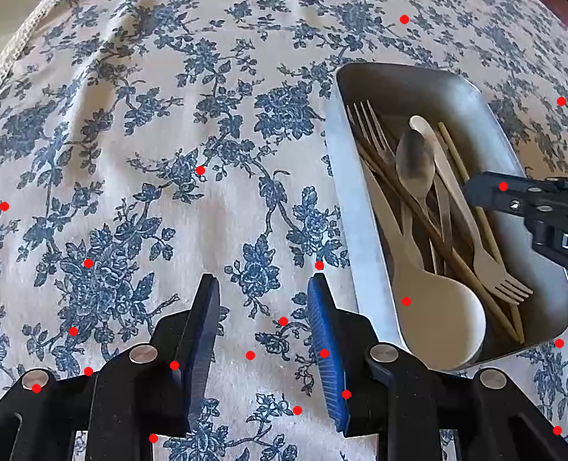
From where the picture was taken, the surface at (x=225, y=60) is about 30.8 centimetres away.
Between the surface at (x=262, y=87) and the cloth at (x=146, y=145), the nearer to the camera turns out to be the cloth at (x=146, y=145).
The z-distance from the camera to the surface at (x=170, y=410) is 6.8 centimetres.
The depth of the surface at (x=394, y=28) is 36.9 centimetres.
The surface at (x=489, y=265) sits 21.5 centimetres from the camera.
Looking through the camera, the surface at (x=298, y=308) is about 20.6 centimetres away.
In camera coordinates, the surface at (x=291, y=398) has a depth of 18.0 centimetres.
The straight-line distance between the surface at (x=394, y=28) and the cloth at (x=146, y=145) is 31.3 centimetres.
